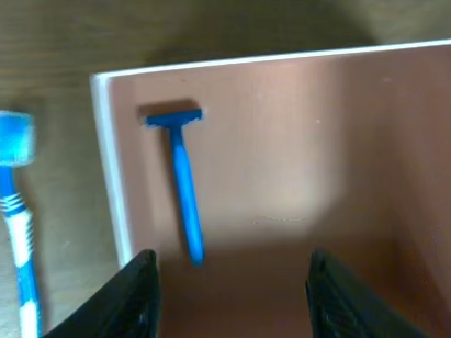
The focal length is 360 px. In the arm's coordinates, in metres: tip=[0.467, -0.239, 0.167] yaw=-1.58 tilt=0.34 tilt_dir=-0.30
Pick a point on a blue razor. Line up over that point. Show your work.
Blue razor: at (171, 120)
Going straight down, the gripper lands at: (211, 156)
Error right in the picture ≈ -0.029 m
Error up in the picture ≈ 0.027 m
Picture right, in the arm's axes = (cos(yaw), sin(yaw)) = (cos(-1.58), sin(-1.58)) = (-0.009, -1.000)
Picture up, in the arm's axes = (-sin(yaw), cos(yaw)) = (1.000, -0.009)
Move = error right × picture right + error up × picture up = -0.029 × (-0.009, -1.000) + 0.027 × (1.000, -0.009) = (0.027, 0.029) m
Target = tip + move = (0.467, -0.239) + (0.027, 0.029) = (0.494, -0.210) m
Length of the move = √(0.027² + 0.029²) = 0.040 m
Already lined up (within 0.02 m)? 0.040 ≥ 0.02, so no
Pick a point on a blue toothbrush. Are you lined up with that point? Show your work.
Blue toothbrush: at (8, 124)
Going straight down, the gripper lands at: (211, 156)
Error right in the picture ≈ -0.138 m
Error up in the picture ≈ 0.024 m
Picture right, in the arm's axes = (cos(yaw), sin(yaw)) = (cos(-1.58), sin(-1.58)) = (-0.009, -1.000)
Picture up, in the arm's axes = (-sin(yaw), cos(yaw)) = (1.000, -0.009)
Move = error right × picture right + error up × picture up = -0.138 × (-0.009, -1.000) + 0.024 × (1.000, -0.009) = (0.025, 0.138) m
Target = tip + move = (0.467, -0.239) + (0.025, 0.138) = (0.492, -0.101) m
Length of the move = √(0.025² + 0.138²) = 0.140 m
Lined up (within 0.02 m)? 0.140 ≥ 0.02, so no
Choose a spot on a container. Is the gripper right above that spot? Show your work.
Container: at (339, 144)
Going straight down, the gripper lands at: (211, 156)
Error right in the picture ≈ 0.098 m
Error up in the picture ≈ 0.009 m
Picture right, in the arm's axes = (cos(yaw), sin(yaw)) = (cos(-1.58), sin(-1.58)) = (-0.009, -1.000)
Picture up, in the arm's axes = (-sin(yaw), cos(yaw)) = (1.000, -0.009)
Move = error right × picture right + error up × picture up = 0.098 × (-0.009, -1.000) + 0.009 × (1.000, -0.009) = (0.008, -0.098) m
Target = tip + move = (0.467, -0.239) + (0.008, -0.098) = (0.475, -0.337) m
Length of the move = √(0.008² + (-0.098)²) = 0.098 m
Lined up (within 0.02 m)? 0.098 ≥ 0.02, so no
